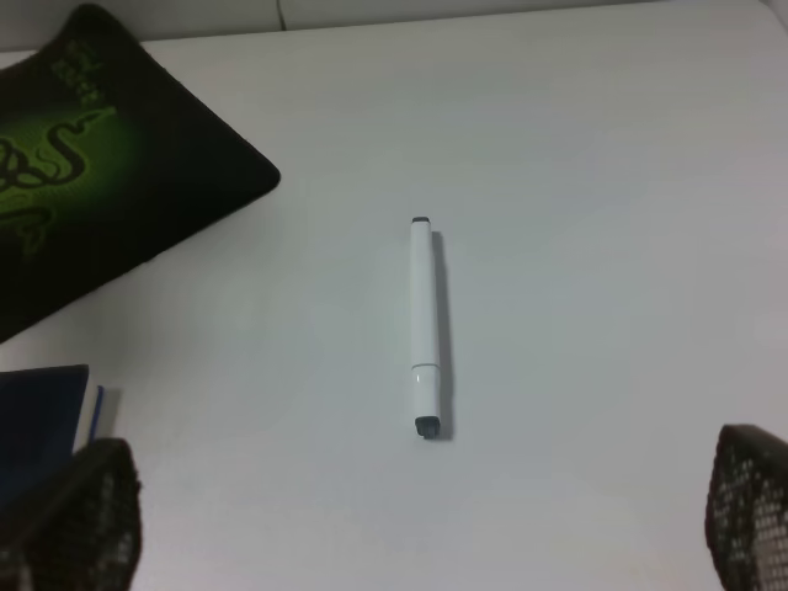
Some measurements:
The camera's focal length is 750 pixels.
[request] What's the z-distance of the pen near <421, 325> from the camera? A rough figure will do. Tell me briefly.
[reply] The camera is separated from the pen near <421, 325> by 436 mm.
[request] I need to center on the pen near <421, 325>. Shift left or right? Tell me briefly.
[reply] To line up with the pen near <421, 325>, the gripper must shift right.
